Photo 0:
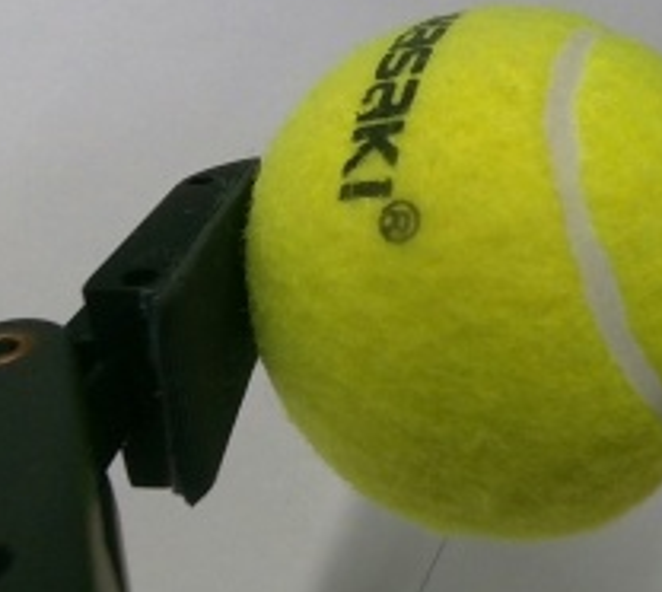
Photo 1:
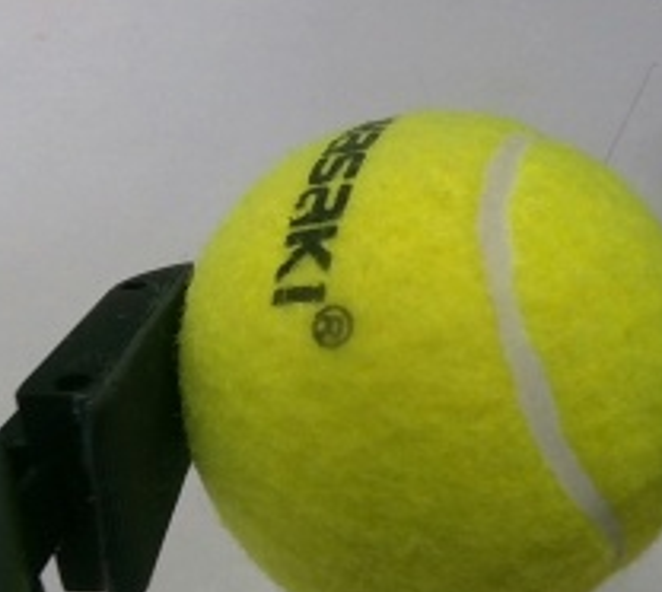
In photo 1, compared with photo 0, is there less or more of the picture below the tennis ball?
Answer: less
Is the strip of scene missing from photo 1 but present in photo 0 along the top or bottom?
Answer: bottom
